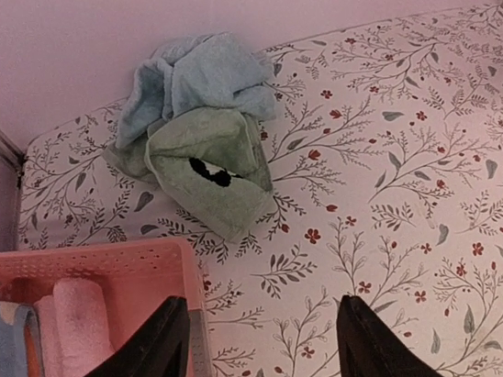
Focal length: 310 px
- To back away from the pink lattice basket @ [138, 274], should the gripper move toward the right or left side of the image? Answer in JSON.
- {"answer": "right"}
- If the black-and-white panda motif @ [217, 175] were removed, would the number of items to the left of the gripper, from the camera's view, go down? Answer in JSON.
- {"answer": "yes"}
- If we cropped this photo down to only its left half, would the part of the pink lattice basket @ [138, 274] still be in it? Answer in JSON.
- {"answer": "yes"}
